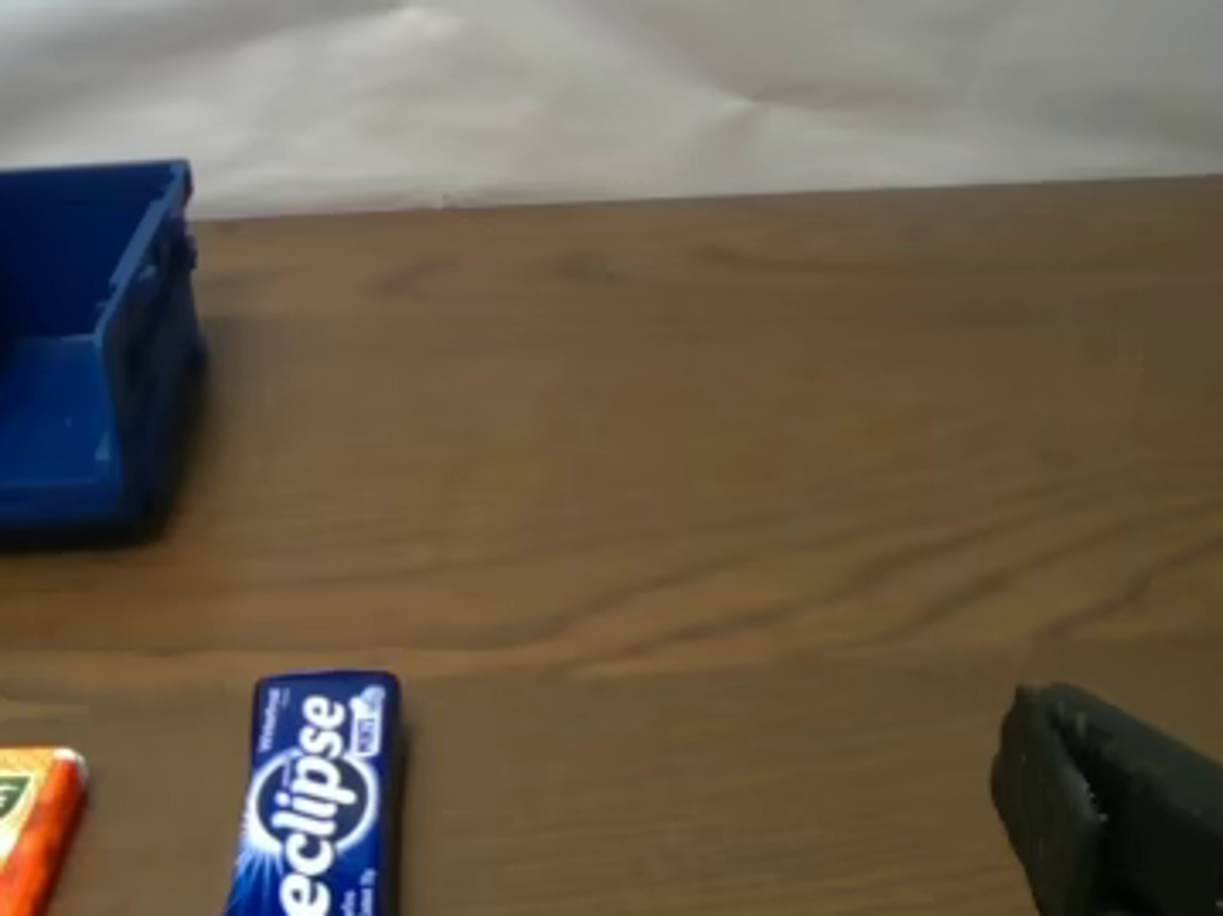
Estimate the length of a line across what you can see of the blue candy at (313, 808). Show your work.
Actual size ~ 3.4 cm
Edges: (245, 807), (388, 810)
Size in pixels = sqrt((388 - 245)**2 + (810 - 807)**2) = 143 px
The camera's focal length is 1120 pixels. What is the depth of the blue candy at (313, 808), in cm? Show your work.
Depth = focal length * actual size / size in pixels = 1120 * 3.4 / 143 = 26.6 cm
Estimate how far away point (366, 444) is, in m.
0.433
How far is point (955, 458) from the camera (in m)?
0.419
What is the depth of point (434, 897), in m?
0.267
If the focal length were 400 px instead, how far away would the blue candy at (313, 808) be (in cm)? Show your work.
Depth = focal length * actual size / size in pixels = 400 * 3.4 / 143 = 9.5 cm
